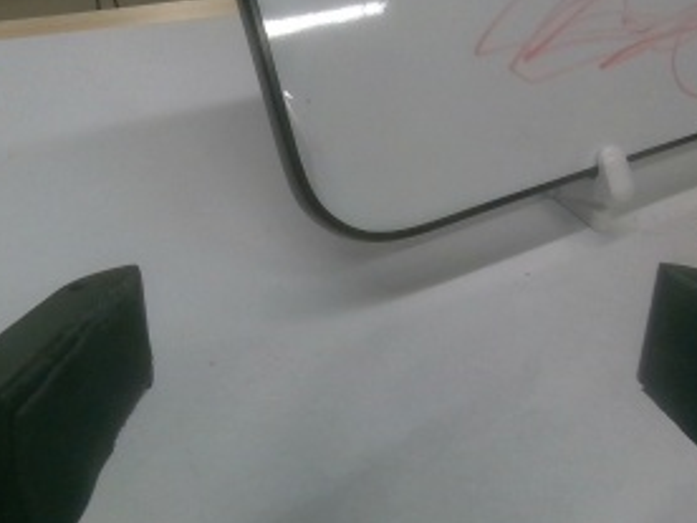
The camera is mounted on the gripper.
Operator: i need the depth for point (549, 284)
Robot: approx. 21.1 cm
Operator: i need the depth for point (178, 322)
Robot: approx. 19.0 cm
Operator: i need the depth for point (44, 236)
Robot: approx. 21.6 cm
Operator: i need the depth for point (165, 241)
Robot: approx. 21.8 cm
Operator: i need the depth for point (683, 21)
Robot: approx. 23.9 cm
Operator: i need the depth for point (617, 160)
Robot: approx. 21.8 cm
